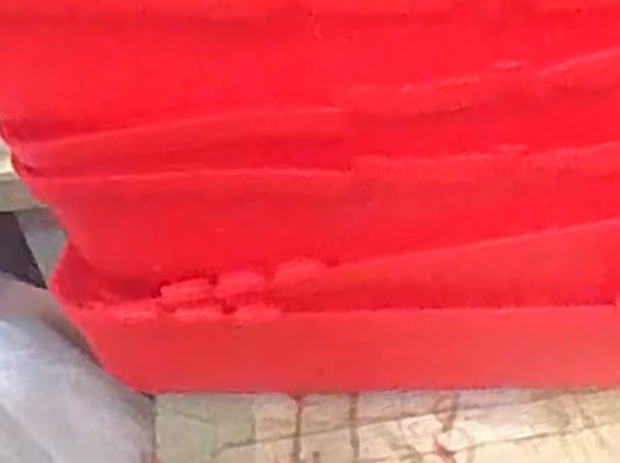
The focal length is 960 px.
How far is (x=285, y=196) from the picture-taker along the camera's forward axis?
1.189 ft

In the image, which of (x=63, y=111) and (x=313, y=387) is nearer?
(x=63, y=111)

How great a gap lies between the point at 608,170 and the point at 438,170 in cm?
6.0

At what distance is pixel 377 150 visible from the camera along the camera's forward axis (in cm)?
33.8

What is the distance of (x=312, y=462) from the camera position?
1.420 feet

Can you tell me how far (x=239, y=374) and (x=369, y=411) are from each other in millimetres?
63

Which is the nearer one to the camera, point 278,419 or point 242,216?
point 242,216

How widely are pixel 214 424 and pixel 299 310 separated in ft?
0.308

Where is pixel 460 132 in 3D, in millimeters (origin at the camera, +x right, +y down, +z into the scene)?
(52, -34, 327)

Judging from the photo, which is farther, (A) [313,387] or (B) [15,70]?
(A) [313,387]

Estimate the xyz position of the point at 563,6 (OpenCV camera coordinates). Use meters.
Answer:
(0.078, -0.070, 0.290)

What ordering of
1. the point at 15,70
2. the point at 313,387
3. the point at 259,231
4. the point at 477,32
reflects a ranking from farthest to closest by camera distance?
the point at 313,387 → the point at 259,231 → the point at 15,70 → the point at 477,32

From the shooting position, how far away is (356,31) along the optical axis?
0.312 meters

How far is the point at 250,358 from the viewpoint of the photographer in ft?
1.410

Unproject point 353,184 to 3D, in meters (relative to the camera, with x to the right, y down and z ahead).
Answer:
(0.016, -0.017, 0.352)

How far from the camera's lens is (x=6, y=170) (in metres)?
0.620

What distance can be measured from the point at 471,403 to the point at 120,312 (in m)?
0.163

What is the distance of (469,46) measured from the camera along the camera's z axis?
0.302m

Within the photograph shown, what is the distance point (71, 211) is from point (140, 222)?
0.028m

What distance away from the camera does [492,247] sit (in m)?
0.360

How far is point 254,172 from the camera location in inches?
14.02

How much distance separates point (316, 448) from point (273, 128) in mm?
168

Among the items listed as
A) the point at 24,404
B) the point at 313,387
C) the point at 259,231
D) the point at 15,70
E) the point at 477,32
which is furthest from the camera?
the point at 24,404
